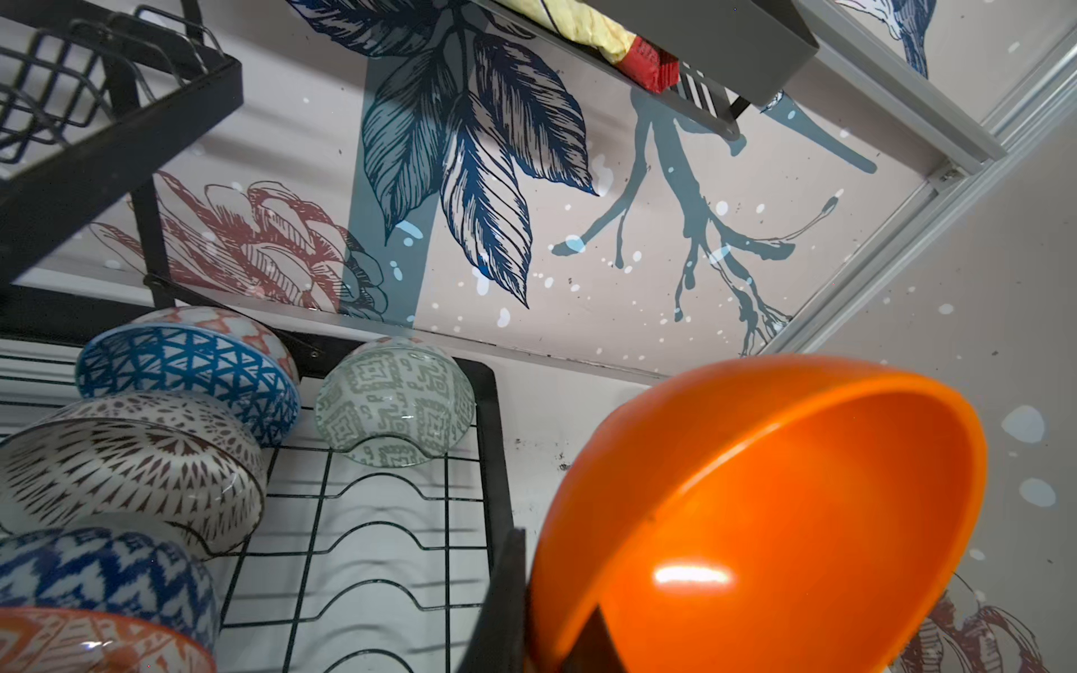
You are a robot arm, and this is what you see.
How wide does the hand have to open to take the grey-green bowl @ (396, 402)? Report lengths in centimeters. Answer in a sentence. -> The width across the grey-green bowl @ (396, 402) works out to 11.9 centimeters.
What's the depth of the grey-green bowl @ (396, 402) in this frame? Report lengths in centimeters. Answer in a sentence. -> The grey-green bowl @ (396, 402) lies at roughly 34.8 centimeters from the camera.
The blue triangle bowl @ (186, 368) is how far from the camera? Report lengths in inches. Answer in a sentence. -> The z-distance from the camera to the blue triangle bowl @ (186, 368) is 8.9 inches.
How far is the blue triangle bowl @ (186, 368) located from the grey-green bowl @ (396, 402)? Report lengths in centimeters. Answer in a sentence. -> In the real scene, the blue triangle bowl @ (186, 368) and the grey-green bowl @ (396, 402) are separated by 15.2 centimeters, point to point.
